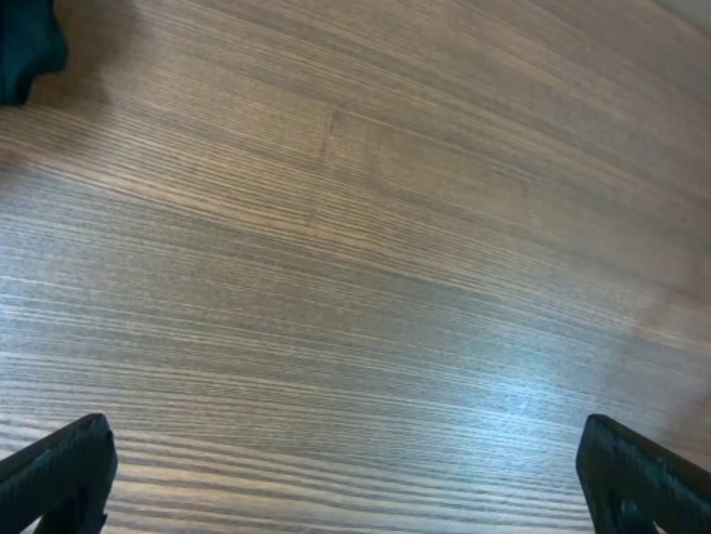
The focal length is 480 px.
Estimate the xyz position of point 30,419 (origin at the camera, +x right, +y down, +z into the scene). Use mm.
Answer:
(-153, 71, 222)

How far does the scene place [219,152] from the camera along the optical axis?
28.8 centimetres

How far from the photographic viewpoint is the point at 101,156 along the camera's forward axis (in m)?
0.26

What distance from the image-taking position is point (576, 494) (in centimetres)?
33.9

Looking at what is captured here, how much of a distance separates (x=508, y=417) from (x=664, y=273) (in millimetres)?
221

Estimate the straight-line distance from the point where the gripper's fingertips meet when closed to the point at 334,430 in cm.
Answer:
19.4

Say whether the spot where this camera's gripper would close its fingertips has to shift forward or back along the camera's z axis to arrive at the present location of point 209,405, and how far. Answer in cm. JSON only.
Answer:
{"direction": "forward", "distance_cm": 16.0}

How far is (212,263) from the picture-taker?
0.27 m

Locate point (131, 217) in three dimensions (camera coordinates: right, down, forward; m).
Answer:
(-0.122, -0.027, 0.260)

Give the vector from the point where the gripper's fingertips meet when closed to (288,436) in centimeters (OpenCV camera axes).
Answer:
(-3.6, 6.1, 17.3)

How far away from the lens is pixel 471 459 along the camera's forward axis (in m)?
0.31

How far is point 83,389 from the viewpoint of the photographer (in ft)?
0.77

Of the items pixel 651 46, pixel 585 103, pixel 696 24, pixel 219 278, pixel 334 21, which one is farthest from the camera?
pixel 696 24

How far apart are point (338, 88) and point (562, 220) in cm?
20.8

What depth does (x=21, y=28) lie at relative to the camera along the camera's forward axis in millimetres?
207

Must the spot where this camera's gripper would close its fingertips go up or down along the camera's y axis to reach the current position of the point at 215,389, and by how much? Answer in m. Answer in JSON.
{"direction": "down", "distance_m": 0.032}

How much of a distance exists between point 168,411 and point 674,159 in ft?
1.66

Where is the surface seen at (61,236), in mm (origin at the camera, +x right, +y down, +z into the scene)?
(-151, -16, 244)

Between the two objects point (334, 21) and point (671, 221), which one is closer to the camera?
point (334, 21)

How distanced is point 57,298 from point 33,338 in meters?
0.02

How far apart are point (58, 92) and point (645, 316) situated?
0.46 m

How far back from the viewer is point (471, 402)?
0.32 meters

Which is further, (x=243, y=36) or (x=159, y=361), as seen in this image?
(x=243, y=36)

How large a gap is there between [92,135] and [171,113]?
0.04 metres

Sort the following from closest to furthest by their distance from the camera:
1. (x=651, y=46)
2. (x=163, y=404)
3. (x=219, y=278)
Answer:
(x=163, y=404)
(x=219, y=278)
(x=651, y=46)

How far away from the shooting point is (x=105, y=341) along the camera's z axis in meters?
0.24
